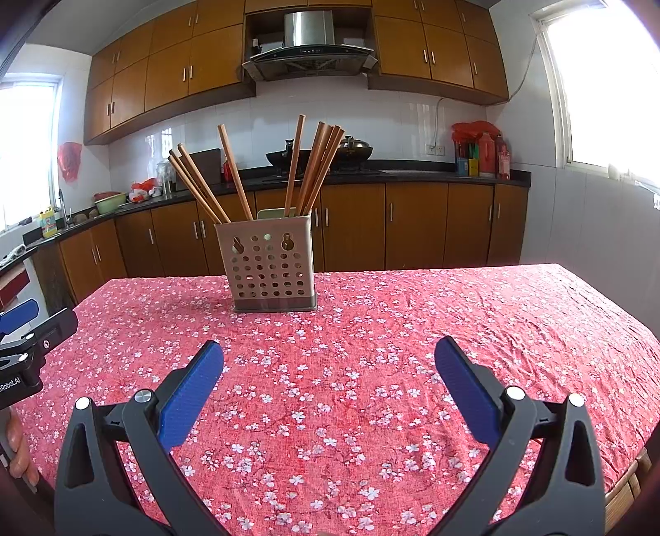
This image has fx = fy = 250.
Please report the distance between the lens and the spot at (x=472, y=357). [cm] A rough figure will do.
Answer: Roughly 26 cm from the viewpoint.
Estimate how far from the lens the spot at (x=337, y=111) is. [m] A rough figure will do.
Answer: Close to 1.73 m.
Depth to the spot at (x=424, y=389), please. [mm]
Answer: It's 228 mm away.
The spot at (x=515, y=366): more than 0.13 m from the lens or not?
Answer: Yes
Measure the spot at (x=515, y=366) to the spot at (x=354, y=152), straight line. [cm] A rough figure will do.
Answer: The distance is about 155 cm.
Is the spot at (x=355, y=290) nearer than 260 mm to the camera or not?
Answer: No
